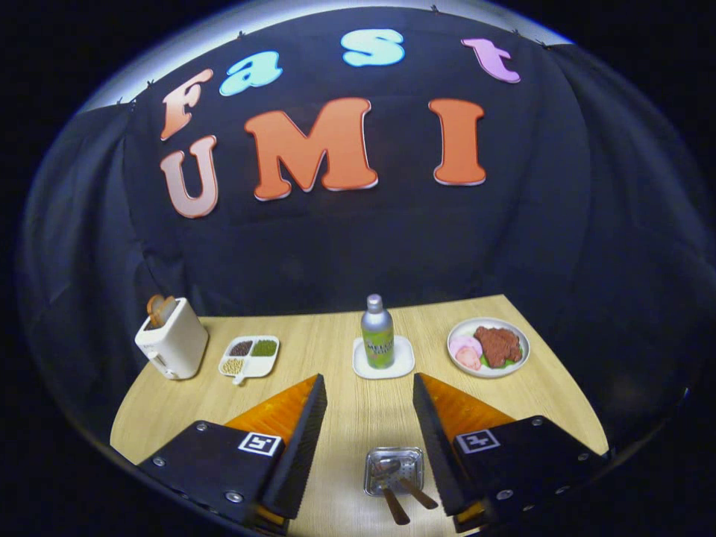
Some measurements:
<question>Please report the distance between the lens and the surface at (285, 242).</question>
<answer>0.716 metres</answer>
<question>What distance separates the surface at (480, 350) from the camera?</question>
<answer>0.461 metres</answer>
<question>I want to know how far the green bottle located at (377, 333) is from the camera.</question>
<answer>0.427 metres</answer>
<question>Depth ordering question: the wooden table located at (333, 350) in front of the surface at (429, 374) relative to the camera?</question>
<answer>nope</answer>
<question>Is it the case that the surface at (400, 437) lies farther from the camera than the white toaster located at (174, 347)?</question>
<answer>nope</answer>
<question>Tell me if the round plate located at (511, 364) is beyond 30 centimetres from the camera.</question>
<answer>yep</answer>
